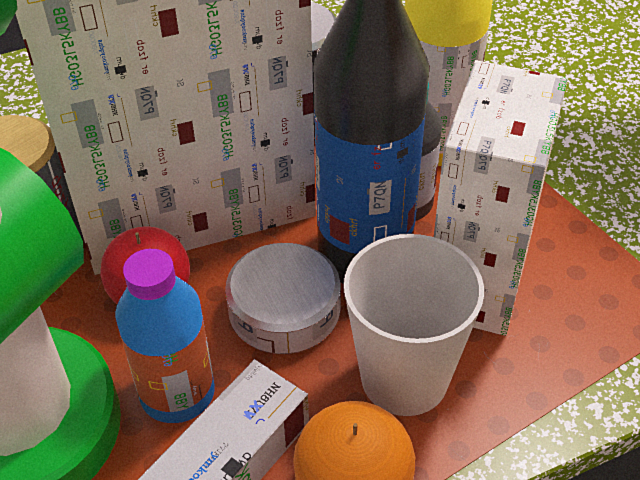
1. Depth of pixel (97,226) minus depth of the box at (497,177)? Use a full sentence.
Compared with the box at (497,177), pixel (97,226) is farther from the lens by 12 centimeters.
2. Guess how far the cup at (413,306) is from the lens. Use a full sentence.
The range from the camera to the cup at (413,306) is 66 centimeters.
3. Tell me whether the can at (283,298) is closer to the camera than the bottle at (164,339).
nope
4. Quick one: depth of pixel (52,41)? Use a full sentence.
Along the camera's viewing axis, pixel (52,41) is 58 centimeters out.
